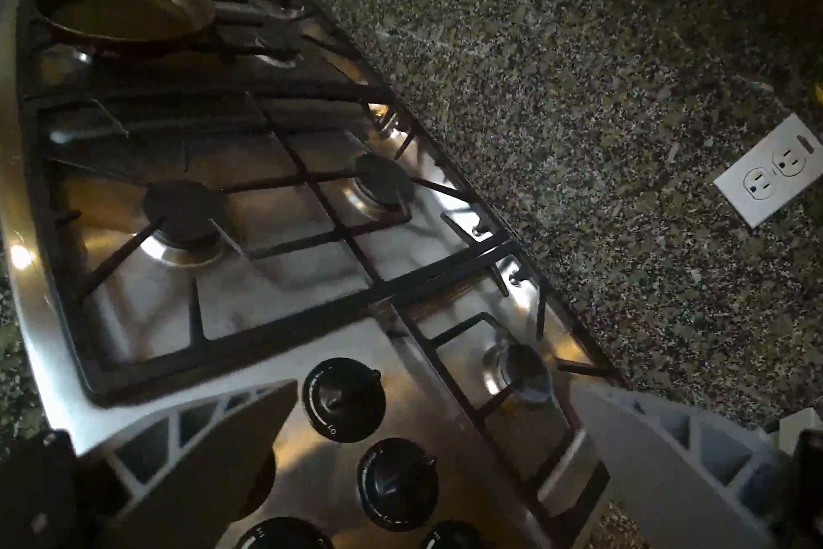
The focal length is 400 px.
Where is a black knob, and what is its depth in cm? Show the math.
Pixel: (369, 474)
Edges: (398, 437), (398, 532)
Apparent size = 532 - 437 = 95 px
Physical size ≈ 6.8 cm
Distance = focal length · physical size / apparent size = 400 · 6.8 / 95 = 28.6 cm
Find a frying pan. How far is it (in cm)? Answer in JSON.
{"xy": [122, 6], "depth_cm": 39.4}
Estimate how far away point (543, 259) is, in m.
0.59
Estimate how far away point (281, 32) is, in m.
0.55
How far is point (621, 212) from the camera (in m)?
0.50
